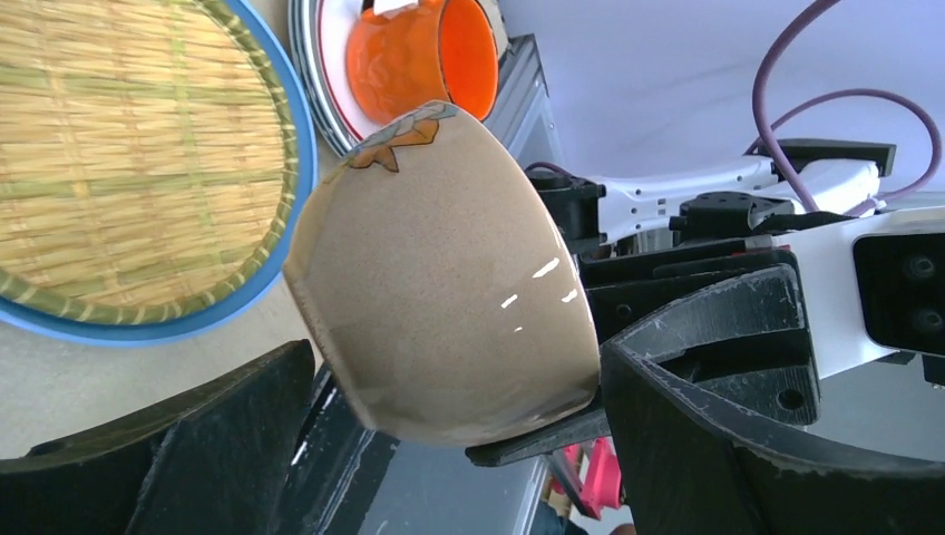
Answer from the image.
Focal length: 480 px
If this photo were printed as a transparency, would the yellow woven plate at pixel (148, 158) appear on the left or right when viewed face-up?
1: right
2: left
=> 2
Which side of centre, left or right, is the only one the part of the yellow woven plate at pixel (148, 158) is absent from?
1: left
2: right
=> 2
